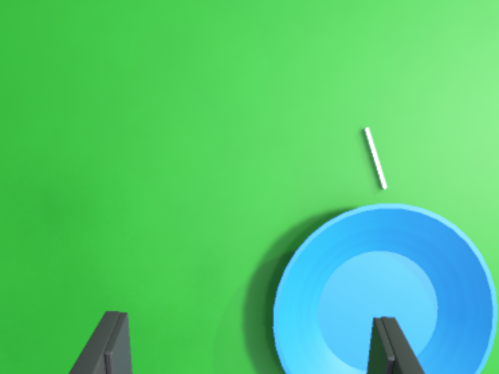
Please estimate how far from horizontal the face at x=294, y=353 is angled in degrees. 36°
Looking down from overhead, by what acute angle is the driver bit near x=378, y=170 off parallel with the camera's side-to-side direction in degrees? 72°
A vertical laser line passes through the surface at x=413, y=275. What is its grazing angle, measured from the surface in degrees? 90°
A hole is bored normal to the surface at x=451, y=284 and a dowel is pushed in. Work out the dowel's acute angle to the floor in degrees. 59°
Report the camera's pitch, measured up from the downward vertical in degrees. 5°
